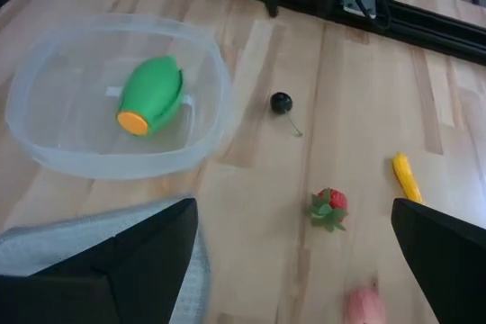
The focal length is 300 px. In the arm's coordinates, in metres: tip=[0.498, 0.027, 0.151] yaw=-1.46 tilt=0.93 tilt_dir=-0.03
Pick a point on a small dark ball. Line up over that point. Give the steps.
Small dark ball: pixel (281, 102)
Where the gripper would land: (253, 284)
Offset right in the picture ≈ 0.018 m
Offset up in the picture ≈ 0.182 m
Picture right, in the arm's axes = (cos(yaw), sin(yaw)) = (cos(-1.46), sin(-1.46)) = (0.111, -0.994)
Picture up, in the arm's axes = (-sin(yaw), cos(yaw)) = (0.994, 0.111)
Move = offset right · picture right + offset up · picture up = 0.018 · (0.111, -0.994) + 0.182 · (0.994, 0.111) = (0.183, 0.002) m
Goal = tip + move = (0.498, 0.027) + (0.183, 0.002) = (0.681, 0.029) m
Distance to move = √(0.183² + 0.002²) = 0.183 m
Already lined up (within 0.02 m)? 0.183 ≥ 0.02, so no
